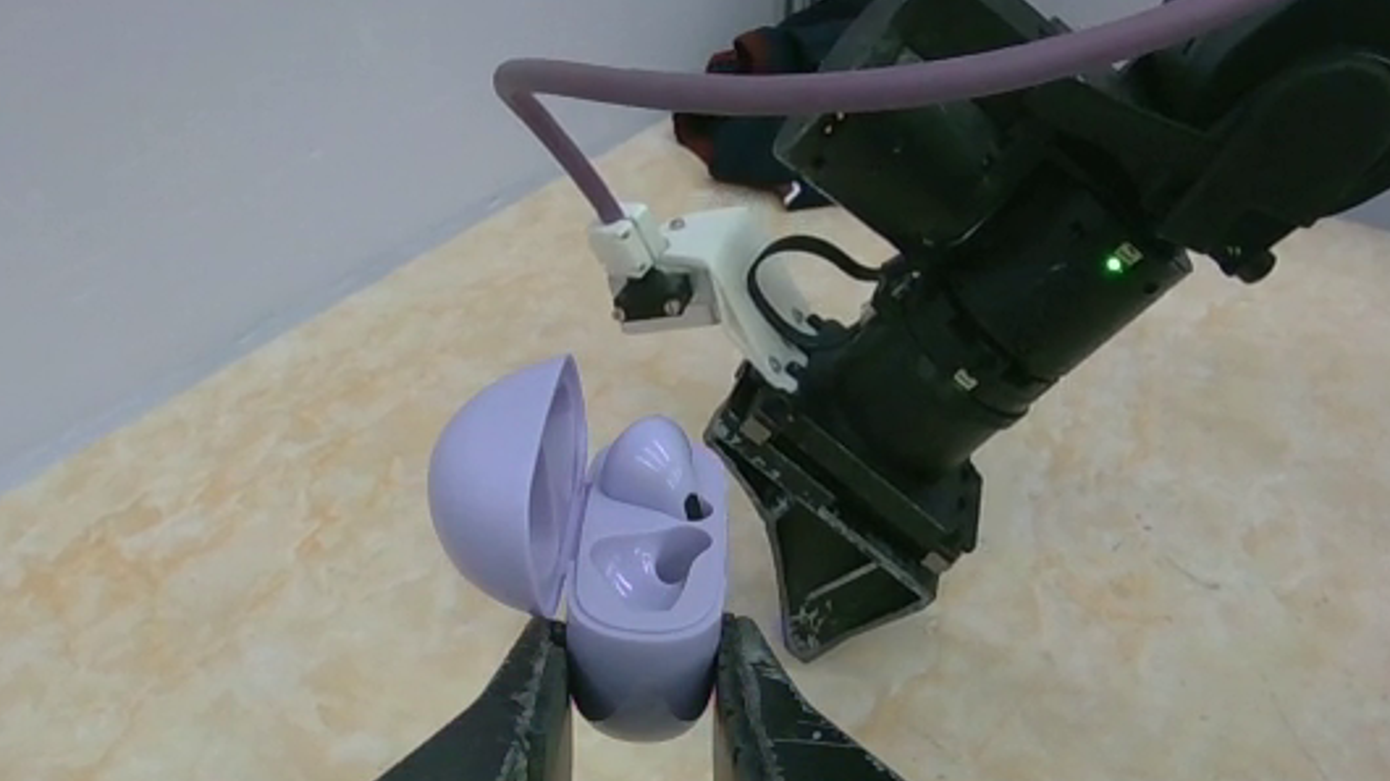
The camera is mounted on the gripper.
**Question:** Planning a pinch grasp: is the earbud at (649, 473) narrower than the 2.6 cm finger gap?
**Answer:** Yes

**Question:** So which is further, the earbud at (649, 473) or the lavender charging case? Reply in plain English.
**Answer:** For the earbud at (649, 473) versus the lavender charging case, the deeper object is the earbud.

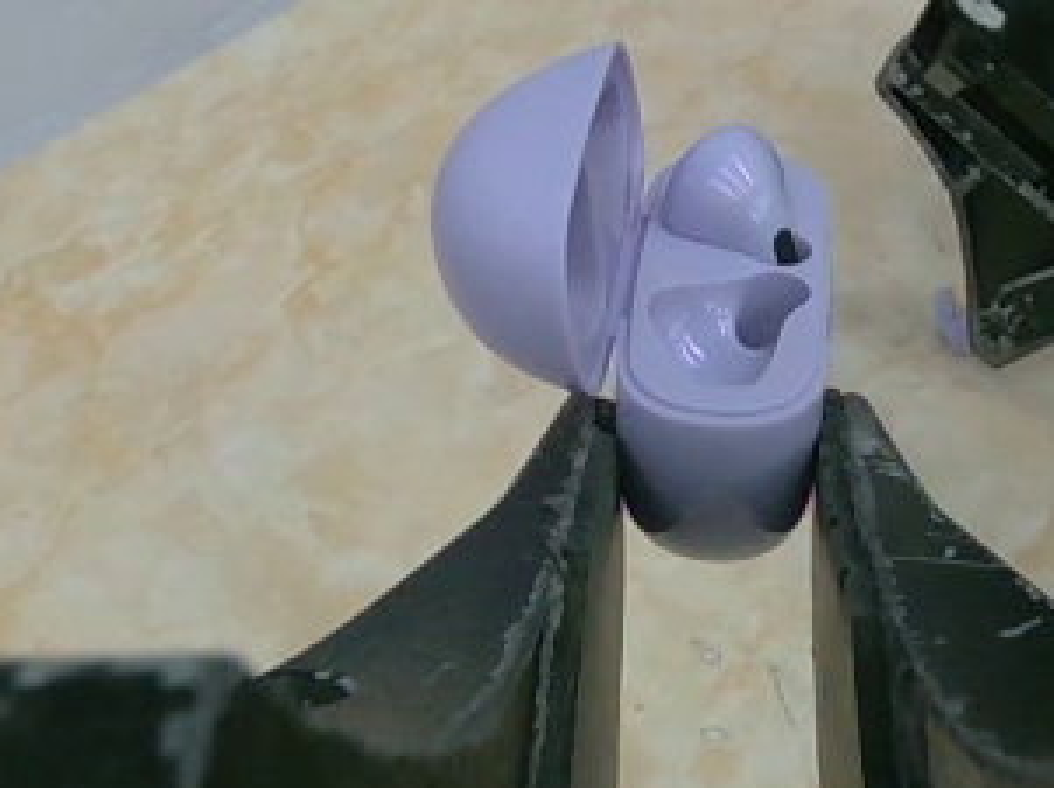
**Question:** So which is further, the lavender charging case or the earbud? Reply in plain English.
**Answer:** For the lavender charging case versus the earbud, the deeper object is the earbud.

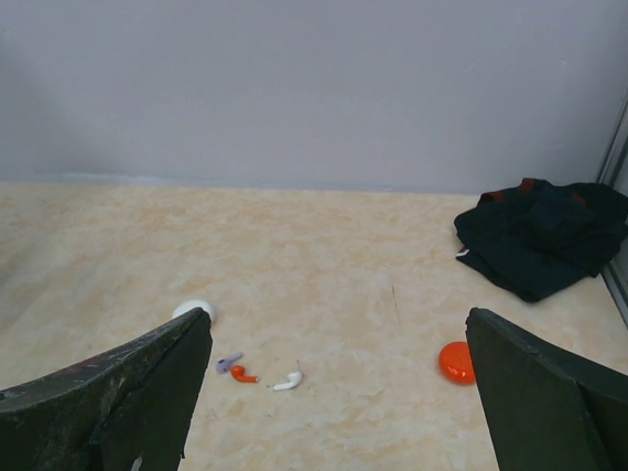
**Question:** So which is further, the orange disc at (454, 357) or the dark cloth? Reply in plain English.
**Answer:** For the orange disc at (454, 357) versus the dark cloth, the deeper object is the dark cloth.

